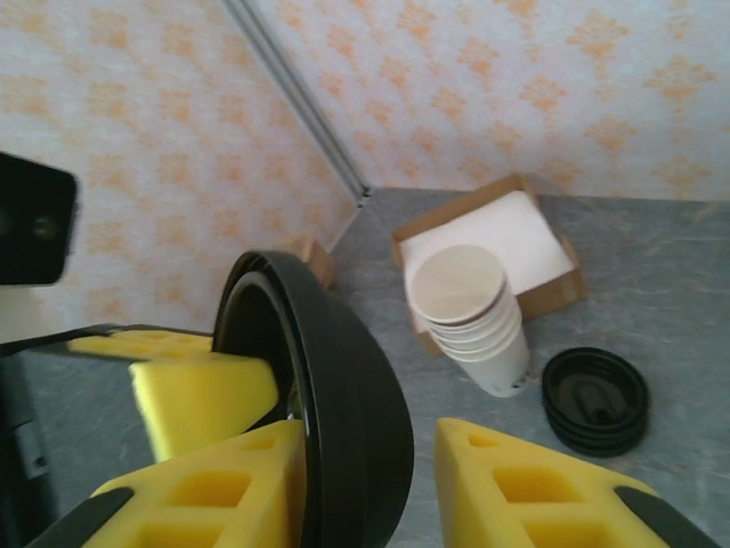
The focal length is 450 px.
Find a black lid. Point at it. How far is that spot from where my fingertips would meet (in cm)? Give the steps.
Where the fingertips would meet: at (371, 438), depth ≈ 9.3 cm
Black lid: at (594, 391), depth ≈ 41.7 cm
Forward = object depth - fingertip depth = 41.7 - 9.3 = 32.4 cm
Right of the fingertips ≈ 21.2 cm
Down from the fingertips ≈ 7.8 cm
Straight-line distance = √(forward² + right² + down²) = √(32.4² + 21.2² + 7.8²) = 39.5 cm
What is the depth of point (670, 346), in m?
0.451
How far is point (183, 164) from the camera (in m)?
0.693
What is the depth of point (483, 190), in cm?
65.9
